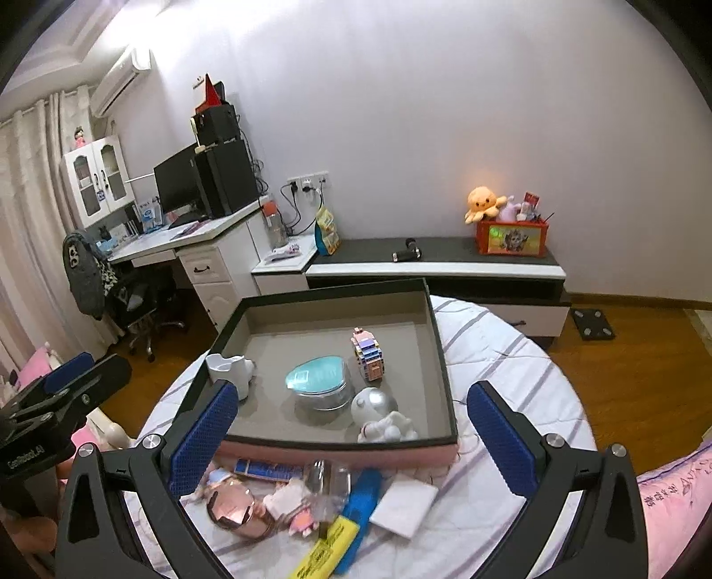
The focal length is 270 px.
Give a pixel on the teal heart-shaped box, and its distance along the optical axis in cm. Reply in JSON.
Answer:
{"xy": [318, 384], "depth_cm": 27.3}

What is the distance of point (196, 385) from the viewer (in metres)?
0.278

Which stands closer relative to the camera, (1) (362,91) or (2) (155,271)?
(1) (362,91)

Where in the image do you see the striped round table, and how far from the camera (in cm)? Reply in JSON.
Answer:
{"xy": [525, 379], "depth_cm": 25.9}

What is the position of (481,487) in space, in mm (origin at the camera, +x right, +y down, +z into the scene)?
(114, 159, 182)

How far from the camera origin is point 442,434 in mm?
234

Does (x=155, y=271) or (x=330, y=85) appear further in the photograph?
(x=155, y=271)

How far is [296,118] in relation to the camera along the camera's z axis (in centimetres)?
115.4

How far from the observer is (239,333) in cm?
38.8

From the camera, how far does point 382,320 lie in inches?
15.40

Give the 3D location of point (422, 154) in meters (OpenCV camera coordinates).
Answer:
(0.338, -0.712, 1.130)

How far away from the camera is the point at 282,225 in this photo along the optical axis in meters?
1.474

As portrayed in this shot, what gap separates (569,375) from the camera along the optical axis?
0.925 metres

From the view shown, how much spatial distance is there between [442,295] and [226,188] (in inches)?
45.05

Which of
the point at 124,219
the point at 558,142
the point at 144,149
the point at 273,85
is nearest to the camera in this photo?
the point at 558,142

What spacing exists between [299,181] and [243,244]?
0.459 metres

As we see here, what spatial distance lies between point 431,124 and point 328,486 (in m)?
1.348

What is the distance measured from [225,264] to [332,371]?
41.89 inches

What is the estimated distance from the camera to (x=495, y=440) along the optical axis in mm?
79

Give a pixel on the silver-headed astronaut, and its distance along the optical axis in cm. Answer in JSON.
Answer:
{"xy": [383, 417], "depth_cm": 22.4}
